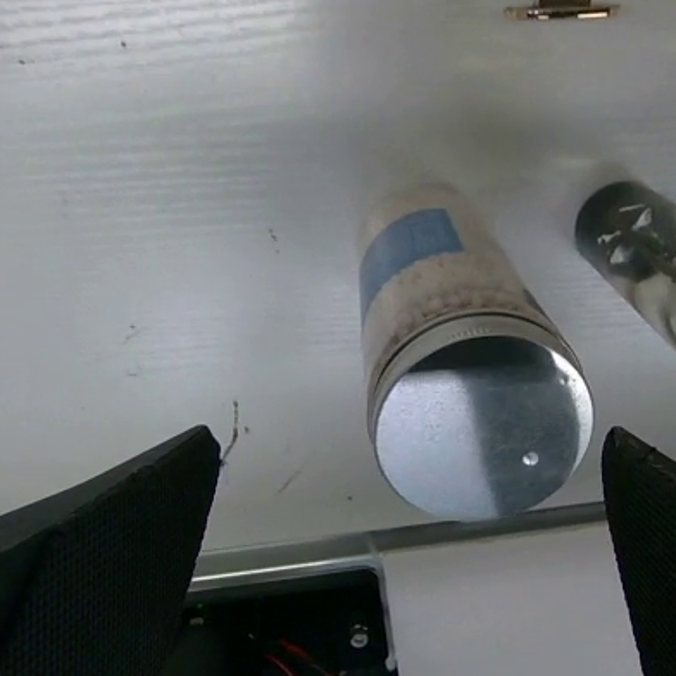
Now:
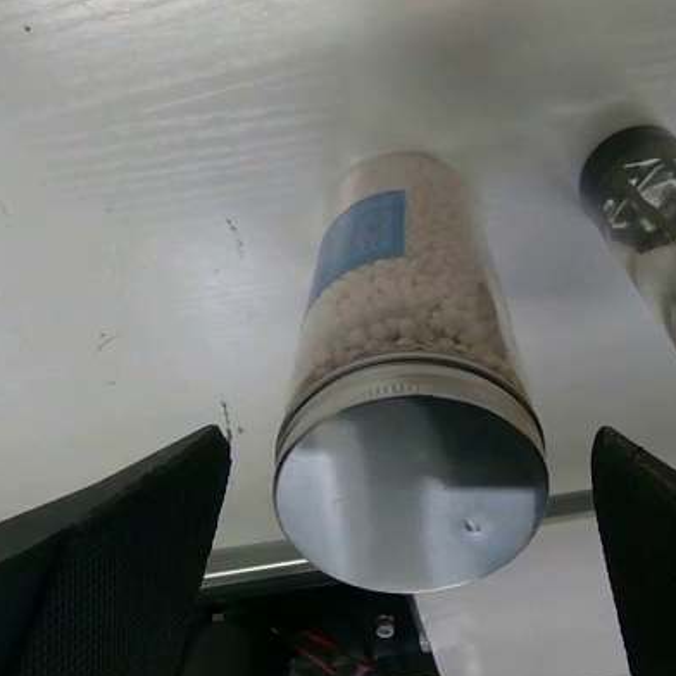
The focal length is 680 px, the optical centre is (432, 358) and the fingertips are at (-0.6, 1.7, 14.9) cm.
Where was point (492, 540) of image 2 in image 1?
[540, 473]
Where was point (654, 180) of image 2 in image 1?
[644, 221]
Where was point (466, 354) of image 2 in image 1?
[526, 315]
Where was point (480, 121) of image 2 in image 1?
[497, 167]
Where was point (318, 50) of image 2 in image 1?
[372, 92]
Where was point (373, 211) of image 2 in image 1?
[422, 221]
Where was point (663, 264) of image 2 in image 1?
[656, 288]
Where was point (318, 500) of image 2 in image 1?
[411, 427]
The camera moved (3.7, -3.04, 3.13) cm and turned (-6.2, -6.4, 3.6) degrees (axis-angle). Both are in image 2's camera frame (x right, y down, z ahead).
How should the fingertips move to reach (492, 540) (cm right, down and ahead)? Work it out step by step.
In image 1: (540, 473)
Lens distortion: small
Without the rotation = (540, 473) rotated by (6.2, 6.4, -3.6) degrees = (623, 391)
Disparity in y = 391 - 540 = -149 px
Pixels from centre = 391 - 358 = 33 px
Depth = (focal length * move down - pixels from centre * move ahead) / disparity = (680 * (-3.04) - 33 * 3.13) / (-149) = (-2067.2 - 103.29) / (-149) = -2170.49 / (-149) = 14.6 cm
Right of the camera = (x - centre x) * depth / focal length = (492 - 432) * 14.6 / 680 = 1.3 cm
Down from the camera = (y - centre y) * depth / focal length = (540 - 358) * 14.6 / 680 = 3.9 cm
From the fingertips = (right, down, depth) - fingertips = (1.3, 3.9, 14.6) - (-0.6, 1.7, 14.9) = (1.9, 2.2, -0.3) cm
Between the fingers? maybe
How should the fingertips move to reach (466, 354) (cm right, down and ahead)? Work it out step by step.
In image 1: (526, 315)
Lens distortion: small
Without the rotation = (526, 315) rotated by (6.2, 6.4, -3.6) degrees = (601, 230)
Disparity in x = 601 - 466 = 135 px
Pixels from centre = 601 - 432 = 169 px
Depth = (focal length * move right - pixels from centre * move ahead) / disparity = (680 * 3.7 - 169 * 3.13) / 135 = (2516 - 528.97) / 135 = 1987.03 / 135 = 14.7 cm
Right of the camera = (x - centre x) * depth / focal length = (466 - 432) * 14.7 / 680 = 0.7 cm
Down from the camera = (y - centre y) * depth / focal length = (354 - 358) * 14.7 / 680 = -0.1 cm
From the fingertips = (right, down, depth) - fingertips = (0.7, -0.1, 14.7) - (-0.6, 1.7, 14.9) = (1.3, -1.8, -0.2) cm
Between the fingers? maybe
